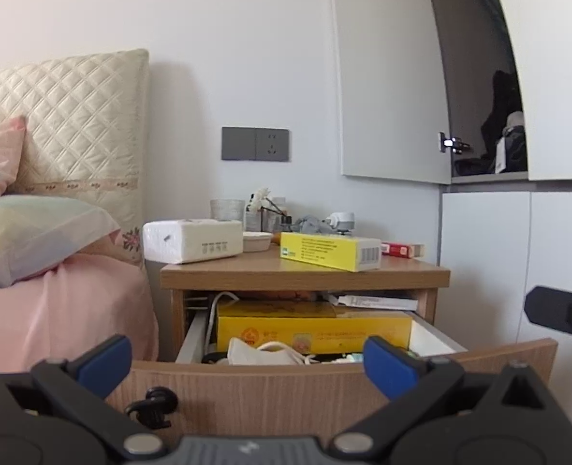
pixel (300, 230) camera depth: 843mm
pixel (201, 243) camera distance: 507mm
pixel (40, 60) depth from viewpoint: 754mm
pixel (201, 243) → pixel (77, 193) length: 386mm
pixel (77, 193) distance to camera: 679mm
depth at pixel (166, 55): 840mm
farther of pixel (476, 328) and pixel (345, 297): pixel (476, 328)
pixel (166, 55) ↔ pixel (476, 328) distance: 1104mm
